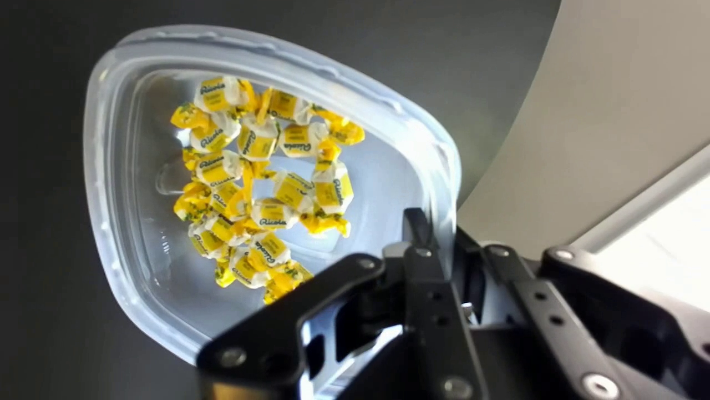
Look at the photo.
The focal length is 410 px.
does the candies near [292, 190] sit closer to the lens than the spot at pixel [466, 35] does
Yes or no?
yes

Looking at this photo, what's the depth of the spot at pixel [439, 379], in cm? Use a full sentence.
Relative to the camera, the spot at pixel [439, 379] sits at a depth of 7 cm.

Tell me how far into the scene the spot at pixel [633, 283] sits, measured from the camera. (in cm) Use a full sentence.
The photo places the spot at pixel [633, 283] at a depth of 11 cm.

